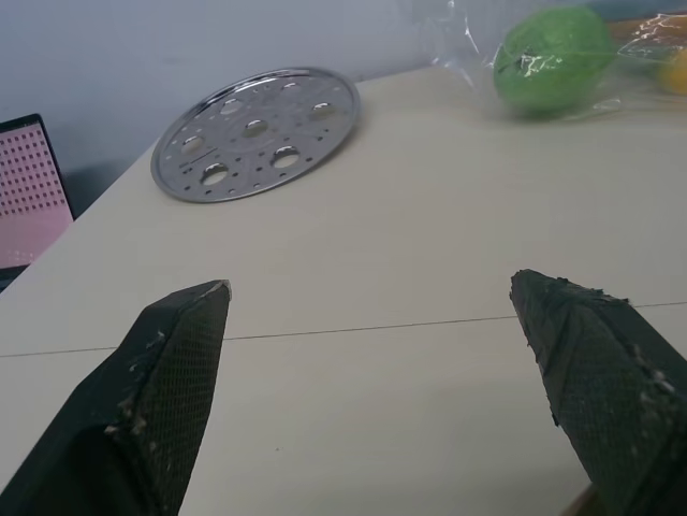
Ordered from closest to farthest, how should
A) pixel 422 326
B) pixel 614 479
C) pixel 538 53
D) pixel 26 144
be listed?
pixel 614 479
pixel 422 326
pixel 538 53
pixel 26 144

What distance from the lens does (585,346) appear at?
7.3 centimetres

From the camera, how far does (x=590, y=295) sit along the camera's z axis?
77 millimetres

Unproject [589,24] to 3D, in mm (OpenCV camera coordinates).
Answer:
(170, -162, 298)

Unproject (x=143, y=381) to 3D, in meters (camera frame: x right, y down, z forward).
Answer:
(-0.029, 0.018, 0.061)

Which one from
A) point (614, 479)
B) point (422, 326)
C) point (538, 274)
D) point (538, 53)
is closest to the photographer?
point (614, 479)

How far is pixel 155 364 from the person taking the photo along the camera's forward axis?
64 millimetres

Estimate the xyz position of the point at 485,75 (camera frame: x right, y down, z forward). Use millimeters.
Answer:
(116, -150, 355)

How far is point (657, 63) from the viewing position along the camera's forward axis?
1.034 ft

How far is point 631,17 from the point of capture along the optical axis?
1.048ft

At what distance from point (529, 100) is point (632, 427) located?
1.030 feet

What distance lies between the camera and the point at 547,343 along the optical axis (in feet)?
0.286

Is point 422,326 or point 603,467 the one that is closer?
point 603,467

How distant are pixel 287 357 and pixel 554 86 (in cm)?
26.7

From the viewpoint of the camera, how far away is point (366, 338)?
216mm

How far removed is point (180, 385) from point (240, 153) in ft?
1.244

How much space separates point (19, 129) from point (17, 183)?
0.279ft

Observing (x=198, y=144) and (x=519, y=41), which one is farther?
(x=198, y=144)

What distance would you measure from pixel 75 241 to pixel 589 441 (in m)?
0.447

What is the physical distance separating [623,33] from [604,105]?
0.060 m

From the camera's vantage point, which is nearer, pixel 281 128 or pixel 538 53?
pixel 538 53

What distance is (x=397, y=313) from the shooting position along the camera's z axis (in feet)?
0.740

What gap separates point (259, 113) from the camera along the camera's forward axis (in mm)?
466
